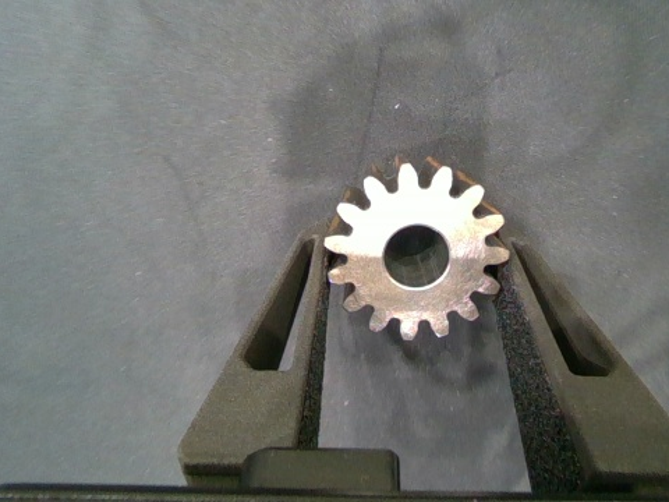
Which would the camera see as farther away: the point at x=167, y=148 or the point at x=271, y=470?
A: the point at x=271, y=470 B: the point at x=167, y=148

B: the point at x=167, y=148

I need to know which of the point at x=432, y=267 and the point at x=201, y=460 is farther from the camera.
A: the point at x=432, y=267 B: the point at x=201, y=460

A: the point at x=432, y=267

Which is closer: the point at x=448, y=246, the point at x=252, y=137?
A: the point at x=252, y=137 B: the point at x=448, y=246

B: the point at x=448, y=246

